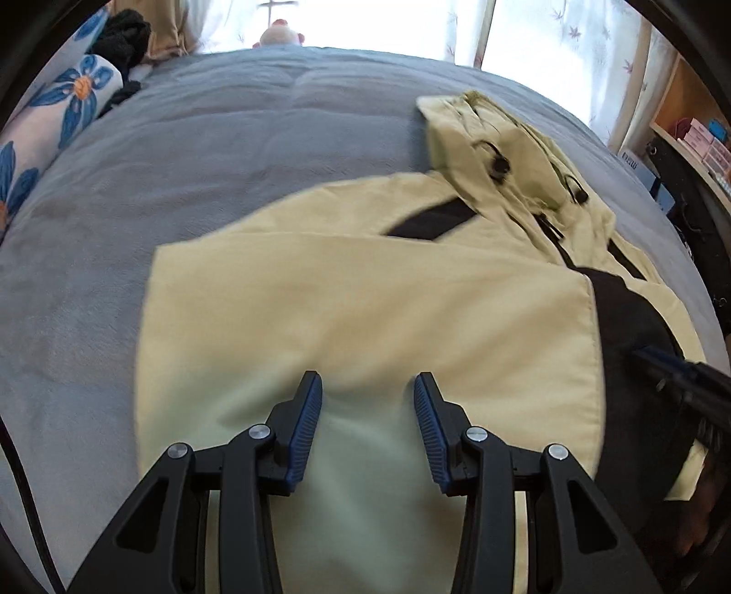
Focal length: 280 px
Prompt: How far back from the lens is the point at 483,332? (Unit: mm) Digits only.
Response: 117

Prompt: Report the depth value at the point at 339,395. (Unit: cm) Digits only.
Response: 10.4

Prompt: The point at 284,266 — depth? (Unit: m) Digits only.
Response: 0.125

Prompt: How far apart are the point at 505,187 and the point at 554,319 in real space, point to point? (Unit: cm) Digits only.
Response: 12.7

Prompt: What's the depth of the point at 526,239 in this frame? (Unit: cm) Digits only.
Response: 17.4

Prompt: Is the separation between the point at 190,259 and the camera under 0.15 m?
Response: Yes

